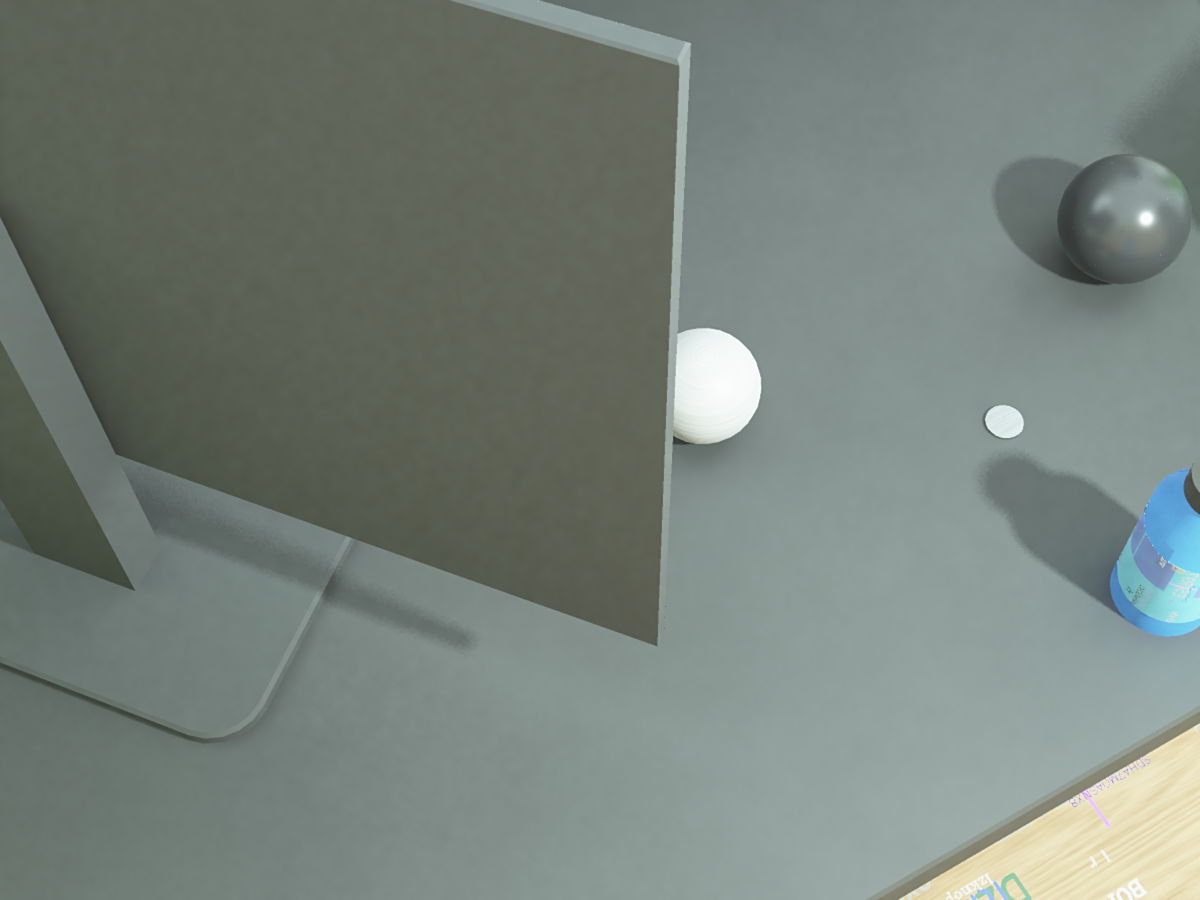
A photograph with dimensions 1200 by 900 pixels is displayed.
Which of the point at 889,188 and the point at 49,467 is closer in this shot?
the point at 49,467

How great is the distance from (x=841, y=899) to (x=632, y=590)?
185 millimetres

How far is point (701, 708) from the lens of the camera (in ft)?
2.69

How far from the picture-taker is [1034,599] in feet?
2.78

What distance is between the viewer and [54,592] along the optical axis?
84.4cm

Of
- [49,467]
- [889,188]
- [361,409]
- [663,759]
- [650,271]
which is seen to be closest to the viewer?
[650,271]

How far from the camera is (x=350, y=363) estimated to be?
2.068ft

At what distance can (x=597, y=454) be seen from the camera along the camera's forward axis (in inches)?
24.29

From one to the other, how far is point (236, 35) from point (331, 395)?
18.8 cm

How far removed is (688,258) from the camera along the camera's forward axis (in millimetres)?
952

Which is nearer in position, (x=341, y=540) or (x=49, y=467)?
(x=49, y=467)

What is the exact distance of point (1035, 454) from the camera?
0.89m

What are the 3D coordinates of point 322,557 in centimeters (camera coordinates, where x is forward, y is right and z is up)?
(85.2, -13.3, -5.1)

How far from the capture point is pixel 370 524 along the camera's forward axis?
742 millimetres

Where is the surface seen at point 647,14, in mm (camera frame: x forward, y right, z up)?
(1041, 28, 254)

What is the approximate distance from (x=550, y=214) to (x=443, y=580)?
37.6 centimetres

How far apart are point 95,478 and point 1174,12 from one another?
0.67 meters
